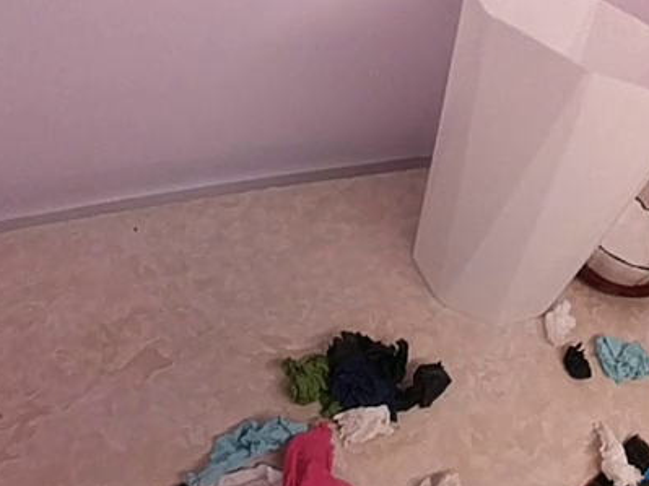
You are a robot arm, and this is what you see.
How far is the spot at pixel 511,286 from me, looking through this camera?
Roughly 49.8cm.
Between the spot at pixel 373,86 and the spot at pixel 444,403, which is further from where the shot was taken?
The spot at pixel 373,86 lies farther out.
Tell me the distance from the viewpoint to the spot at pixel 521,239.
About 45.3cm.
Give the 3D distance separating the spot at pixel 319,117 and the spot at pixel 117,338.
About 33.4cm.
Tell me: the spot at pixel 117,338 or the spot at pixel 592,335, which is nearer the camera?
the spot at pixel 117,338
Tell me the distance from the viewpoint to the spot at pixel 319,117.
Depth: 64.9cm.
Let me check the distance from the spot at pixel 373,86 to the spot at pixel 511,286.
approx 28.8cm
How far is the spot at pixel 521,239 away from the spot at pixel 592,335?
Straight line: 18.5cm.
